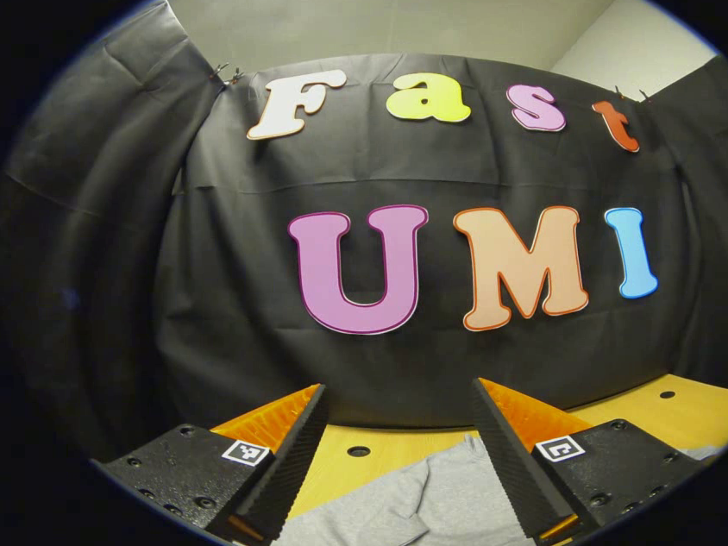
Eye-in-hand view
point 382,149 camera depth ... 62.4 centimeters
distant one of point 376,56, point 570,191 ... Point 376,56
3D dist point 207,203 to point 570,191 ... 97.2 centimeters
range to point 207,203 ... 62.6 centimeters
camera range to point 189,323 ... 60.3 centimeters
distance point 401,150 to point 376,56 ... 51.9 centimeters
